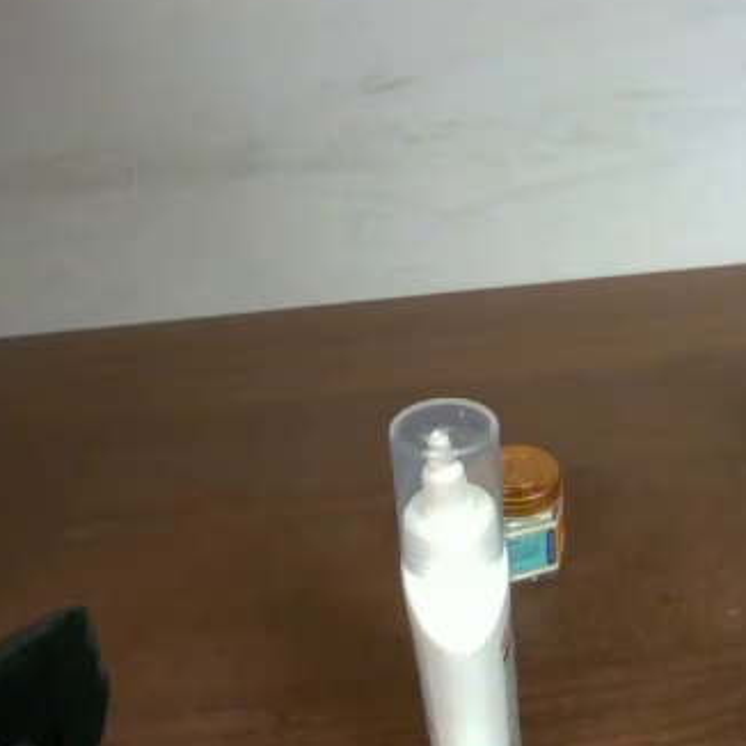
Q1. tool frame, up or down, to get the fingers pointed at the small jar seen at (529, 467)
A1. Shift down.

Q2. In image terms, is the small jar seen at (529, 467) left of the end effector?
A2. nope

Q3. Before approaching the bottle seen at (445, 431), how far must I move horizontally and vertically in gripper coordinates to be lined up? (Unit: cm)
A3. The gripper should go 0.5 cm left and 2.4 cm down.

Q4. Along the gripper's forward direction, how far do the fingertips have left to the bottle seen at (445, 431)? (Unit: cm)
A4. The bottle seen at (445, 431) is 9.6 cm ahead.

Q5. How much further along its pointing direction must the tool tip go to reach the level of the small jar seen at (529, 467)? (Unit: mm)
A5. The small jar seen at (529, 467): 198 mm.

